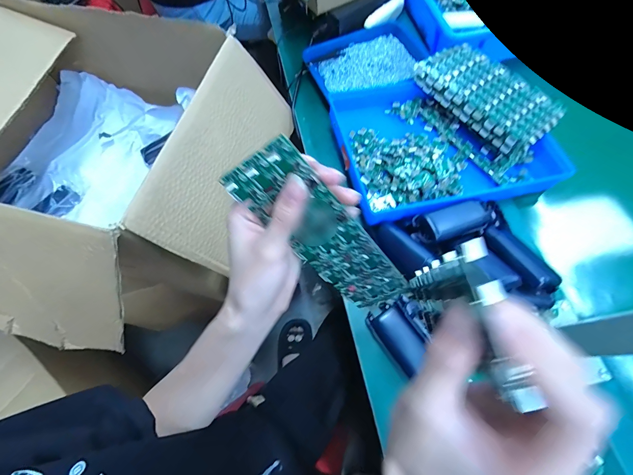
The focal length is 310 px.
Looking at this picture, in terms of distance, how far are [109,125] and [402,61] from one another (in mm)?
639

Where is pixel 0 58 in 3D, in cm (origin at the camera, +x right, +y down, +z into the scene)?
(-52.1, -29.5, 50.8)

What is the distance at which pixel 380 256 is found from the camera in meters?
0.262

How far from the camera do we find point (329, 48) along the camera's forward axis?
602mm

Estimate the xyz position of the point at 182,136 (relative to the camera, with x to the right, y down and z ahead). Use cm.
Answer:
(-17.9, -13.5, 41.1)

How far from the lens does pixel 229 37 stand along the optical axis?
1.554 feet

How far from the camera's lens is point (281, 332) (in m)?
1.130

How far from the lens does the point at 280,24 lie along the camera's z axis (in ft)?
2.308

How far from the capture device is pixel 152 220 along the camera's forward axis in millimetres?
379

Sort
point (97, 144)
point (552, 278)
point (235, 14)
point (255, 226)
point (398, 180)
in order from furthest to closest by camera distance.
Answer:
point (235, 14)
point (97, 144)
point (398, 180)
point (552, 278)
point (255, 226)

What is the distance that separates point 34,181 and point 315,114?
60.4 cm

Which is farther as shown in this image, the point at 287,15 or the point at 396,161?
the point at 287,15

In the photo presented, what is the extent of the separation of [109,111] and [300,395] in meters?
0.724

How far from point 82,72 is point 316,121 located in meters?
0.542

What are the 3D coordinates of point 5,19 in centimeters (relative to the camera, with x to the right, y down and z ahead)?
(-54.5, -38.2, 54.0)

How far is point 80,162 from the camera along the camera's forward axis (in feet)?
2.204

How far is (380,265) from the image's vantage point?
26.9 centimetres

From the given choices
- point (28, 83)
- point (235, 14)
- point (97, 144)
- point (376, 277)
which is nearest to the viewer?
point (376, 277)

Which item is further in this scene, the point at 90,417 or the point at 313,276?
the point at 313,276

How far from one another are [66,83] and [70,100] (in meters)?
0.034

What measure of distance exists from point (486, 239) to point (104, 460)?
46.2cm

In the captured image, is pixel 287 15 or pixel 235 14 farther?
pixel 235 14

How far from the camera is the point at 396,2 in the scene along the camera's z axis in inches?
24.90
